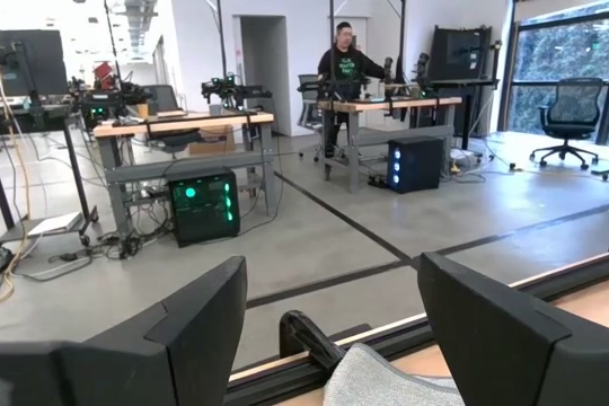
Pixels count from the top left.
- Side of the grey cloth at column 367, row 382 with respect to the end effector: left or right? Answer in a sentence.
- For the grey cloth at column 367, row 382, it's right.
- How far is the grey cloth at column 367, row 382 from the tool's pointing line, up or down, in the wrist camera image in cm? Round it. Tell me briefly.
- Around 17 cm down, I think.
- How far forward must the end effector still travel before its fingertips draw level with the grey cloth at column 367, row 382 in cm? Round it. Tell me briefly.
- Around 12 cm to go.
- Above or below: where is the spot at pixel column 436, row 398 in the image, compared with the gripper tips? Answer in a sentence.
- The spot at pixel column 436, row 398 appears below the gripper tips in the image.
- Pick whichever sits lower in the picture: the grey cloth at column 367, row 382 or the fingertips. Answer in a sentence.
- The grey cloth at column 367, row 382 is lower in the picture.
